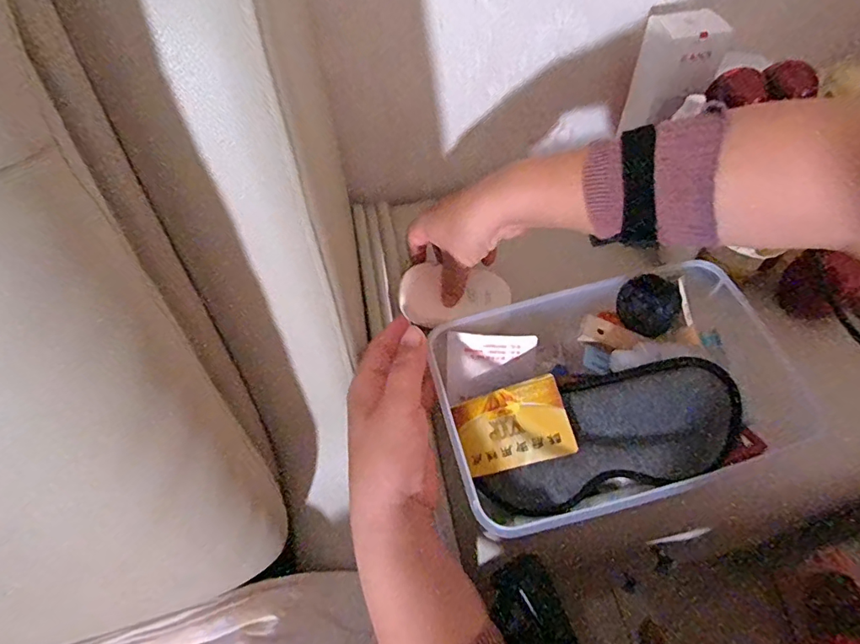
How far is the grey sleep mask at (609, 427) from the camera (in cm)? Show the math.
Edges: (473, 479), (742, 406)
Physical size ≈ 19.3 cm
Apparent size = √((742 − 473)² + (479 − 406)²) = 279 px
Focal length ≈ 490 px
Depth = focal length × physical size ÷ apparent size = 490 × 19.3 ÷ 279 = 33.9 cm
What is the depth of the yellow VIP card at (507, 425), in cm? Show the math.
Edges: (461, 445), (566, 412)
Physical size ≈ 7.8 cm
Apparent size = √((566 − 461)² + (445 − 412)²) = 110 px
Depth = focal length × physical size ÷ apparent size = 490 × 7.8 ÷ 110 = 34.7 cm
